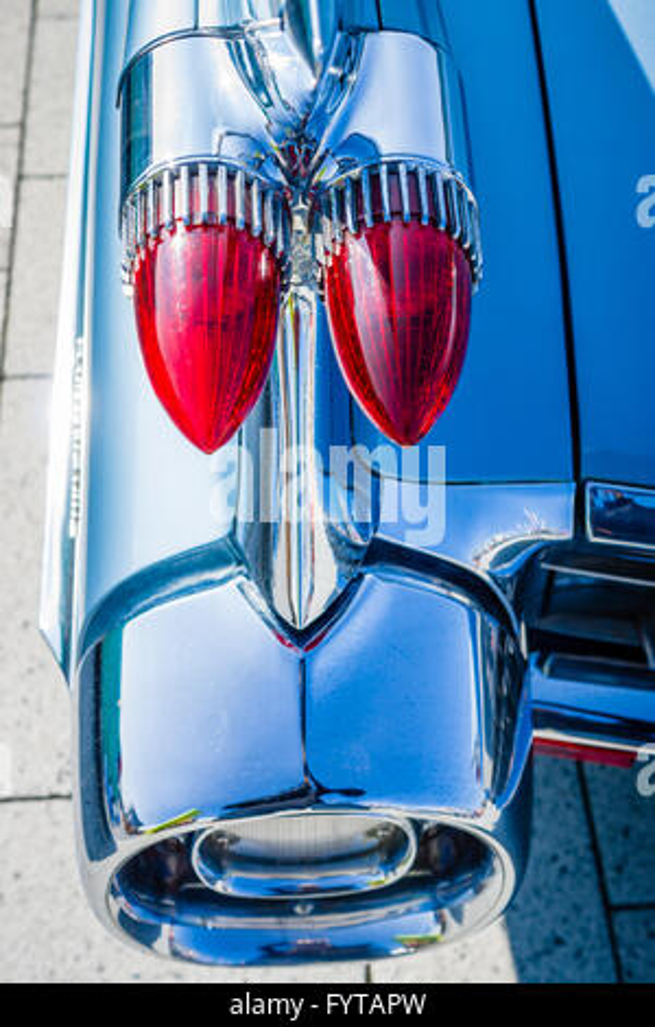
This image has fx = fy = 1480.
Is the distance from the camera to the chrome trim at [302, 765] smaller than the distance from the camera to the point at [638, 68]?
Yes
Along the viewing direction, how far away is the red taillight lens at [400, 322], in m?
0.88 meters
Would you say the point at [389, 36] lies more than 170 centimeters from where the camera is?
No
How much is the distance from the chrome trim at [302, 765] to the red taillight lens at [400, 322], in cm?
28 centimeters
